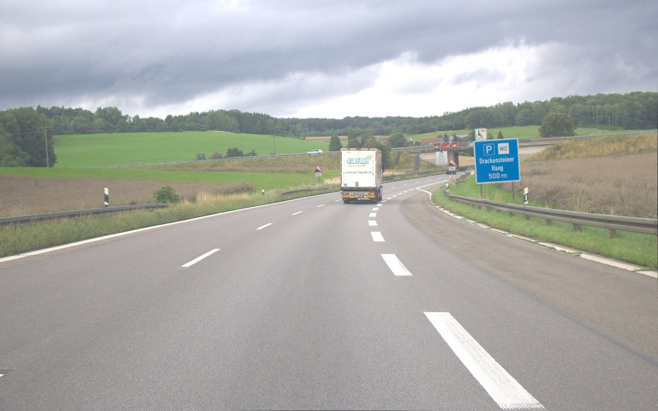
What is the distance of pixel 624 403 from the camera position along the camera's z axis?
27.4 feet

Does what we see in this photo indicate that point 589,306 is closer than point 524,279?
Yes

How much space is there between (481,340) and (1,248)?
14.8m

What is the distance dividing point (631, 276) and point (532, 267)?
2.73 m

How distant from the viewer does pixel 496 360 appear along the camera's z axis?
33.7 feet

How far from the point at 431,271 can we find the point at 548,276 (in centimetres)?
216

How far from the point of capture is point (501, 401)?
8.37 metres

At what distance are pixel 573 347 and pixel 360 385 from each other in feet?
9.85

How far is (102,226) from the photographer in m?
33.3

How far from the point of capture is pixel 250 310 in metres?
14.2

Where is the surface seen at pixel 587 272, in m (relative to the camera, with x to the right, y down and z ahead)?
(4.44, 1.21, 19.97)

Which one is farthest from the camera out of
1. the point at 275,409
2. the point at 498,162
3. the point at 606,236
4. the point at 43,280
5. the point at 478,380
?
the point at 498,162

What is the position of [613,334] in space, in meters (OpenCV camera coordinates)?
(2.97, 1.37, 12.16)

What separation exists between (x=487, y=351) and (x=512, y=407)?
9.01 feet

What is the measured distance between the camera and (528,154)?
216 ft

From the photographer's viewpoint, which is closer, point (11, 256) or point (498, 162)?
point (11, 256)

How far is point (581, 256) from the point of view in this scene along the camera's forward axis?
24.3 m

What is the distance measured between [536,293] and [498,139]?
164ft

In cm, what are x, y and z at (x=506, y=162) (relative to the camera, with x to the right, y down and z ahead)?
(1007, -217, 6584)

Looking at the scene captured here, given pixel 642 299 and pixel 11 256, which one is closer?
pixel 642 299

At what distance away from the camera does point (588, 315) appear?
13824mm

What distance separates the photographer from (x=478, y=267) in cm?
2151

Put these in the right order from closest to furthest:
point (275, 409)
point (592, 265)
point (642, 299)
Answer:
point (275, 409) < point (642, 299) < point (592, 265)
